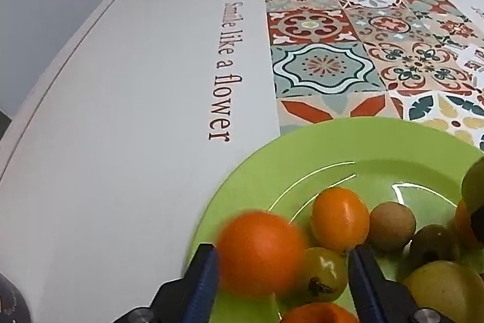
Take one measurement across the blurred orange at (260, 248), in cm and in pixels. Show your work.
Real size ~ 4.0 cm
Endpoints: (251, 297), (267, 212)
Size in the image = sqrt((267 - 251)**2 + (297 - 212)**2) = 86 px
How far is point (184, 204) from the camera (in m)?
0.220
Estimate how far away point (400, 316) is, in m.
0.076
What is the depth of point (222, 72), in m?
0.317
